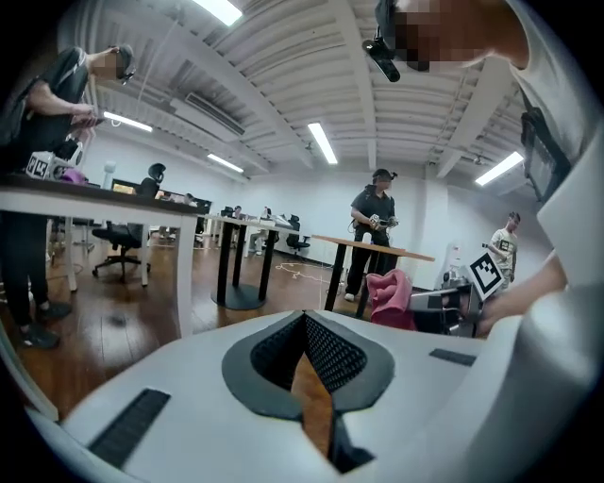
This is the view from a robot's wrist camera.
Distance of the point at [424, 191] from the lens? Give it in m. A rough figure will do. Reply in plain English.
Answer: The depth is 2.7 meters.
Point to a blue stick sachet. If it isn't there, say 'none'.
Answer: none
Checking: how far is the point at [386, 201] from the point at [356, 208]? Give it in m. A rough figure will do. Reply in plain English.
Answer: Approximately 0.4 meters.
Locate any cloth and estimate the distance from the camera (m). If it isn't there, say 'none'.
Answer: [387, 295], 0.2 meters
